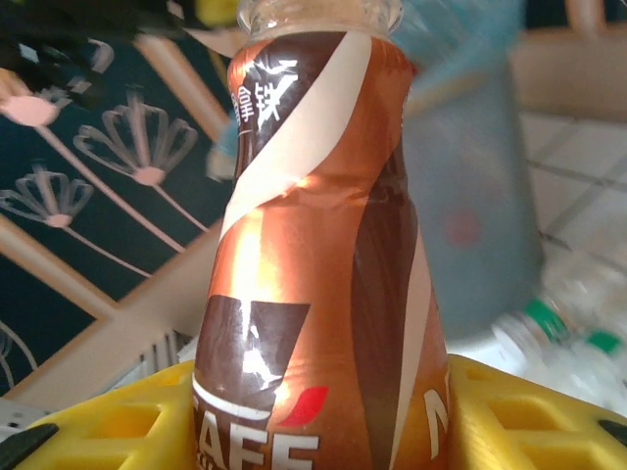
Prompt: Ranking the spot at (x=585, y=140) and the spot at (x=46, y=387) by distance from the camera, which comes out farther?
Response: The spot at (x=46, y=387)

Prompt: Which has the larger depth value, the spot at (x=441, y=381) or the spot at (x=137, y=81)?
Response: The spot at (x=137, y=81)

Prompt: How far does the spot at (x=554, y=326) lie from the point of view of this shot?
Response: Approximately 13.2 inches

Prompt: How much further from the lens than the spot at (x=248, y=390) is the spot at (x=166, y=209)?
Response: Approximately 22.9 inches

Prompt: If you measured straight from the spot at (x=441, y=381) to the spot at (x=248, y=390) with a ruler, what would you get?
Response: Approximately 1.3 inches

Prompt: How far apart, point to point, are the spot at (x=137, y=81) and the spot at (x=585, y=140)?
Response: Approximately 24.9 inches

